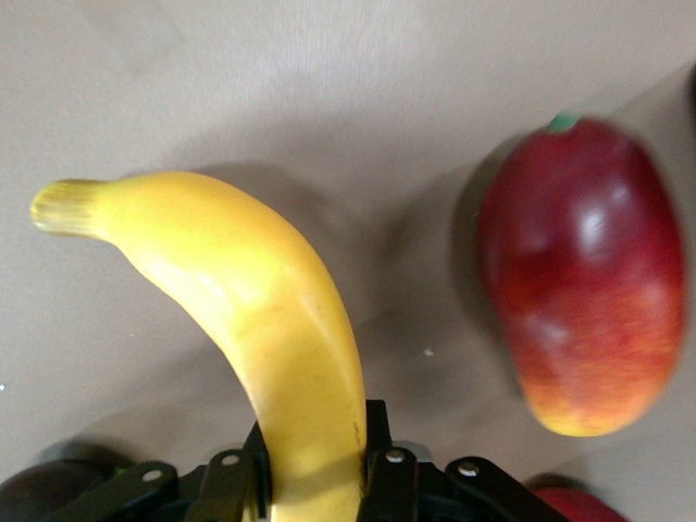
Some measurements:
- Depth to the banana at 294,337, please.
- 11.2 cm
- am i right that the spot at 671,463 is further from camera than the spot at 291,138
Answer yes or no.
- yes
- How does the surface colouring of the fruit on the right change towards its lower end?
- It fades from dark red to orange and yellow
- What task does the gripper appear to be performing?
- Grasping a banana
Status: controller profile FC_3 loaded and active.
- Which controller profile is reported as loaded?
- The loaded controller profile is FC_3.
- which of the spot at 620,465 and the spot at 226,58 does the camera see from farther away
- the spot at 620,465
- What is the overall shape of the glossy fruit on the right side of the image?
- Rounded oval
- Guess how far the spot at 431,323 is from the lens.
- 18.6 cm
